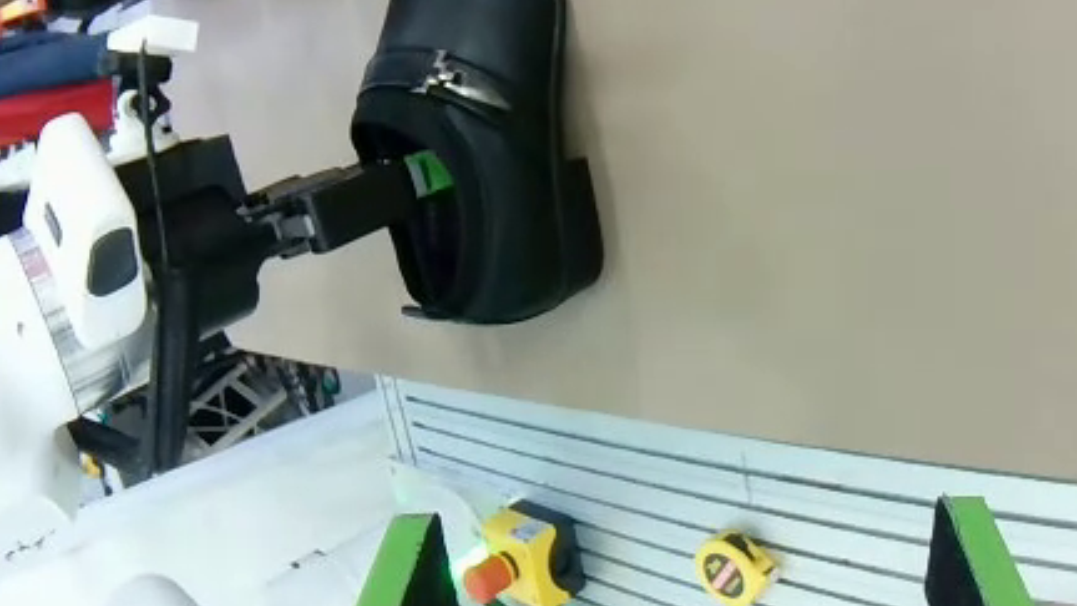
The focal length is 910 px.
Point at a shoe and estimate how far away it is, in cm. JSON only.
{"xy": [462, 88], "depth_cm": 41.6}
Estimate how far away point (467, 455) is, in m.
0.913
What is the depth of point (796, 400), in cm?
42.5
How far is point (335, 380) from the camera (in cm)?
294.2
